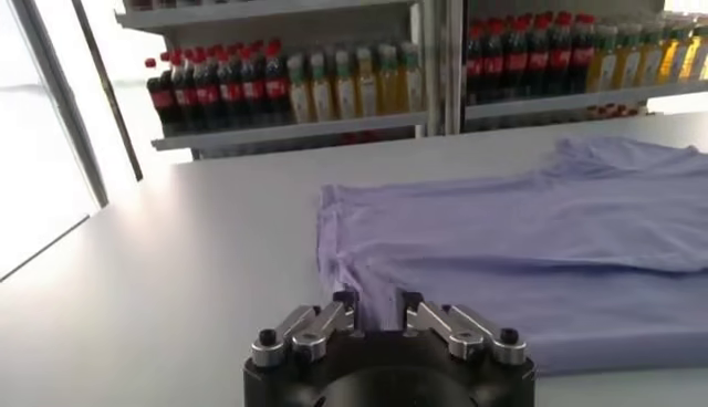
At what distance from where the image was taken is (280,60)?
1115mm

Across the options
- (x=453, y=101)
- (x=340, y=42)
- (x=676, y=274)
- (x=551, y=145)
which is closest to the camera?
(x=676, y=274)

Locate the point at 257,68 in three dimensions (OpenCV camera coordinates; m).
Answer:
(-0.294, -0.428, 1.104)

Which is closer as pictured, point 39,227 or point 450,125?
point 450,125

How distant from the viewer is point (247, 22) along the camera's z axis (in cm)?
134.4

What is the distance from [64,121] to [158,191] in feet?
5.548

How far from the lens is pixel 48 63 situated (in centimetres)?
164.7

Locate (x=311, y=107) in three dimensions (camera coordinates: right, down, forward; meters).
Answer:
(-0.135, -0.322, 1.158)

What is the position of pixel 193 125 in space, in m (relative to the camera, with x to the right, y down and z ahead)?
(-0.516, -0.268, 1.165)

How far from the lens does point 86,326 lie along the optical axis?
0.297 metres

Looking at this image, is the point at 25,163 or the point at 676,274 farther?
the point at 25,163

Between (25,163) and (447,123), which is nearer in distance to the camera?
(447,123)

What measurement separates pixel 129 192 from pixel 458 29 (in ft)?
2.857

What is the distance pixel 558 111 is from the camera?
1.430m

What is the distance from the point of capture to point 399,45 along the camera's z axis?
1.161 metres

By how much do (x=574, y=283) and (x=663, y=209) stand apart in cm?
18.3

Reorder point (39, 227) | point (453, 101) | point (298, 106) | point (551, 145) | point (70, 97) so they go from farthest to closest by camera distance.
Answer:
point (39, 227) → point (70, 97) → point (298, 106) → point (453, 101) → point (551, 145)

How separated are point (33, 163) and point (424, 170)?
223.5 cm

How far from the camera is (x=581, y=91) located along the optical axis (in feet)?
3.887

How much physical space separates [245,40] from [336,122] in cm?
55.7

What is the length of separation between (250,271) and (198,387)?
0.125 metres

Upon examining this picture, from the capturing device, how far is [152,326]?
0.957 ft

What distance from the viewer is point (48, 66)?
1653 mm
